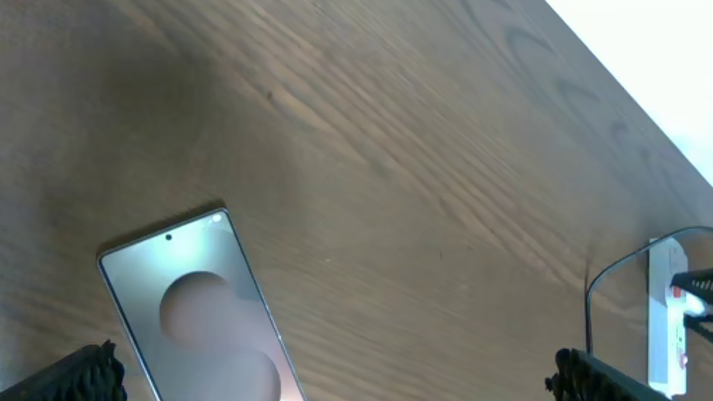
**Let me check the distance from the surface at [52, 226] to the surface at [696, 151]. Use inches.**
approx. 36.3 inches

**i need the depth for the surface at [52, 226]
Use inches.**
approx. 9.1 inches

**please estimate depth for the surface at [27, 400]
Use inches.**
approx. 2.7 inches

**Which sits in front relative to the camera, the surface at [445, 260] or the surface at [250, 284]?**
the surface at [250, 284]

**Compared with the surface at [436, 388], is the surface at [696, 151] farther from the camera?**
yes

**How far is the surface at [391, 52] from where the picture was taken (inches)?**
approx. 15.9 inches

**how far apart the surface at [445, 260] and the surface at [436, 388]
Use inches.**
approx. 4.2 inches

